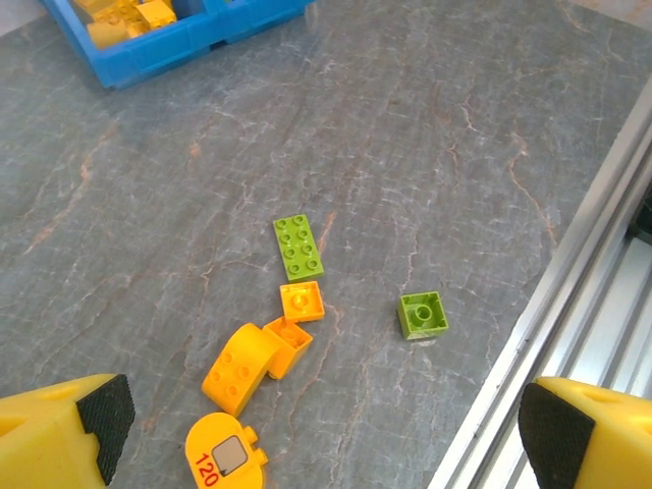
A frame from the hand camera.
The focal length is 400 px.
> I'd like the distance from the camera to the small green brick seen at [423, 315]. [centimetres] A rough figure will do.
33 cm
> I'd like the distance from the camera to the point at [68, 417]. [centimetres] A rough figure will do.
7 cm
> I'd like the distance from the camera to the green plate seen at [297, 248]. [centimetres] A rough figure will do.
36 cm
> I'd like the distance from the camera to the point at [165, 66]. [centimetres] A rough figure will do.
48 cm
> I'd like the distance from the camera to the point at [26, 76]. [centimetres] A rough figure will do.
48 cm
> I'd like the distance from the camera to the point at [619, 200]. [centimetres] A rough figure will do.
41 cm
